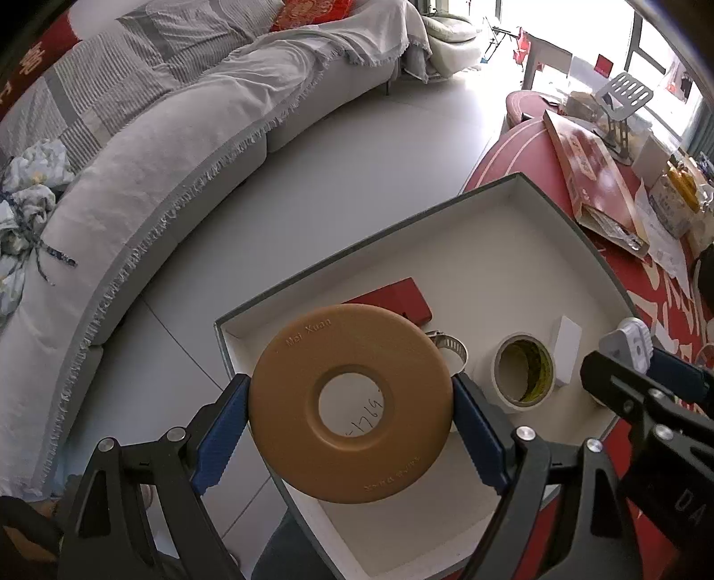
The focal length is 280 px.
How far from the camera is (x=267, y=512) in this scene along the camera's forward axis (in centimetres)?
49.6

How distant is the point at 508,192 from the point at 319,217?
67.2cm

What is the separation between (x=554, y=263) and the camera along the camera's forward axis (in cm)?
18.9

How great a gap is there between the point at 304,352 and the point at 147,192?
606 mm

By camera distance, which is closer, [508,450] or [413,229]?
[508,450]

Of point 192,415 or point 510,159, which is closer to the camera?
point 510,159

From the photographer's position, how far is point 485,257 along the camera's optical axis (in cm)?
19.8

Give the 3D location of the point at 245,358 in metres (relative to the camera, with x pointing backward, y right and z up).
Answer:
(-0.180, -0.073, -0.038)

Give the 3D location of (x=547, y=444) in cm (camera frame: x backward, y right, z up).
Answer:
(-6.1, 6.2, -4.4)

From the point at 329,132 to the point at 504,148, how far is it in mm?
976

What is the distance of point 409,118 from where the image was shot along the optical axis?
1052 mm

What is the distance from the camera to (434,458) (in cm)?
8.9

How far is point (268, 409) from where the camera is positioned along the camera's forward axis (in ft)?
0.316

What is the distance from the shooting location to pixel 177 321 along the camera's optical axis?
0.699m

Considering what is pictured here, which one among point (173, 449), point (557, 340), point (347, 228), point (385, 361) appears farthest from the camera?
point (347, 228)

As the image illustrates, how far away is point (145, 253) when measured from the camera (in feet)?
1.702

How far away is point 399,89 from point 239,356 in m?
1.686

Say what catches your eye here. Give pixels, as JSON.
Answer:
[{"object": "ring", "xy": [350, 411]}]
